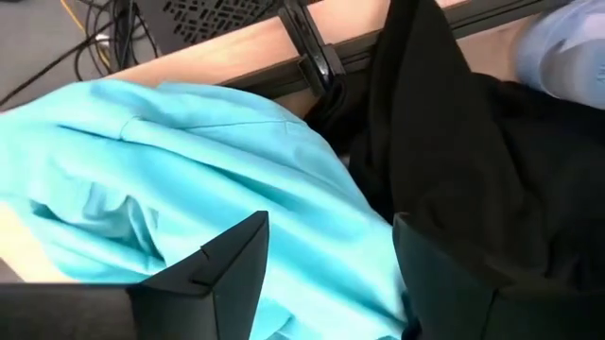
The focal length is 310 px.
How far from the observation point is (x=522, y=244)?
18.6 cm

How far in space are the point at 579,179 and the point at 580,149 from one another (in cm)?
1.8

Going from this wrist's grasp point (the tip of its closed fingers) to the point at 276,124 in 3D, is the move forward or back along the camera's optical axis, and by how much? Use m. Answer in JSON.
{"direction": "forward", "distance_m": 0.065}

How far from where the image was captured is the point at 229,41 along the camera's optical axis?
20.6 centimetres

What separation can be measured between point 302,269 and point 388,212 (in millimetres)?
67

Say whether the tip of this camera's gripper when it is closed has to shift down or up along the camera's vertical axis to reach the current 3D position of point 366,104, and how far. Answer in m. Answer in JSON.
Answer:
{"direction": "up", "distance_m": 0.064}

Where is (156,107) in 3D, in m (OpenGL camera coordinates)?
(-0.084, 0.037, -0.171)

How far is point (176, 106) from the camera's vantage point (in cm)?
16.9

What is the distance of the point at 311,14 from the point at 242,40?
0.161 ft

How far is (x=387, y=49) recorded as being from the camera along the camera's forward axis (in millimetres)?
190

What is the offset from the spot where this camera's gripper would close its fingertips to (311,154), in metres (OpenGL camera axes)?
(-0.007, 0.030, -0.069)

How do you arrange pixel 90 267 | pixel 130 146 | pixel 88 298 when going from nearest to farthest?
1. pixel 88 298
2. pixel 130 146
3. pixel 90 267

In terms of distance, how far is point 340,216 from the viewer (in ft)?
0.607

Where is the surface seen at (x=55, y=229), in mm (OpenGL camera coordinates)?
(-188, -43, -227)

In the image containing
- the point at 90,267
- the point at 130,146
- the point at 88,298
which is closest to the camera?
the point at 88,298

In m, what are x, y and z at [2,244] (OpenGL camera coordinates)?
(-0.285, -0.067, -0.285)

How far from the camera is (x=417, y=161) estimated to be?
0.188 meters

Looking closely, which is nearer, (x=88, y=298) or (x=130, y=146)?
(x=88, y=298)

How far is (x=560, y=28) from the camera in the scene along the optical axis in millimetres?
184

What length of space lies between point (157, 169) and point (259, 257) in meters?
0.120

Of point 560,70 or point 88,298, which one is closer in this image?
point 88,298

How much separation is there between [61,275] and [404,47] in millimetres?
367

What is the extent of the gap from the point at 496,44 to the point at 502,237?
14.2cm

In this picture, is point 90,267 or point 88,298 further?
point 90,267

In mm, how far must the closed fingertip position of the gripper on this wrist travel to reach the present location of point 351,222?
79

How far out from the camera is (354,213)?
0.184m

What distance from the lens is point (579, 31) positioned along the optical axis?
0.562 feet
